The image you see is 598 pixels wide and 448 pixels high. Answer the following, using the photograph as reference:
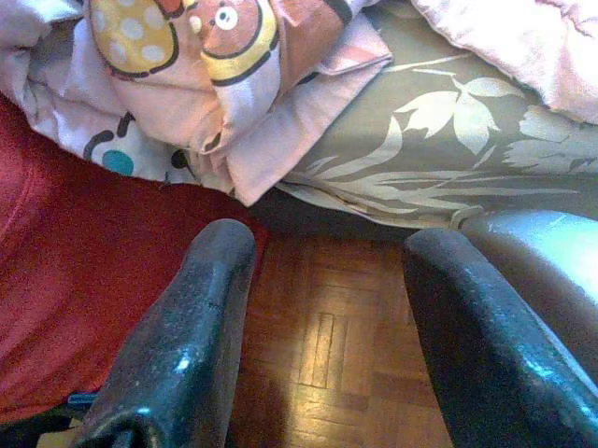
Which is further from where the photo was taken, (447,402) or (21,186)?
(21,186)

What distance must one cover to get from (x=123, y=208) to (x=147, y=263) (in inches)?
3.23

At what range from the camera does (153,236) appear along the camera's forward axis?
474 mm

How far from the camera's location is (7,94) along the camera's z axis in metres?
0.31

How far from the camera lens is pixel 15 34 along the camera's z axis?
291 millimetres

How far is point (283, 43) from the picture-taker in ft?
0.80

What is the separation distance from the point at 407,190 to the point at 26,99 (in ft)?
1.16

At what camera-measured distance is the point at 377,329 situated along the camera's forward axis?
647 mm

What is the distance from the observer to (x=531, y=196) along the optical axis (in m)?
0.35

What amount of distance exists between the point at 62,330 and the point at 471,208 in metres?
0.45

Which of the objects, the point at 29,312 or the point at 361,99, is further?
the point at 29,312

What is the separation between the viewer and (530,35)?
0.25 meters

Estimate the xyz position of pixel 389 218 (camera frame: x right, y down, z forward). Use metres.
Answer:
(0.109, -0.007, 0.456)

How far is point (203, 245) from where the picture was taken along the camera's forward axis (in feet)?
0.28

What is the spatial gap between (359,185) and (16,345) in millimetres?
368

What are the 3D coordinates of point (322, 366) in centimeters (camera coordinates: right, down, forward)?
(4.0, 25.1, 66.1)

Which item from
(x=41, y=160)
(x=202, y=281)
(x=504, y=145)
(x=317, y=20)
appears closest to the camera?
(x=202, y=281)

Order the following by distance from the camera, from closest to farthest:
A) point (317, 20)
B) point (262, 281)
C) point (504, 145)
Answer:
point (317, 20)
point (504, 145)
point (262, 281)

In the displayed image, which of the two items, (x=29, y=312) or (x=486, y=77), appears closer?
(x=486, y=77)

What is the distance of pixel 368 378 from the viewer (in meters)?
0.63

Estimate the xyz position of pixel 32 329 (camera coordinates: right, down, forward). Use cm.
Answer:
(-26.2, 10.3, 36.4)

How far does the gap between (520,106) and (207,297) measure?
293 mm

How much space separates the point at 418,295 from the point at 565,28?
10.11 inches
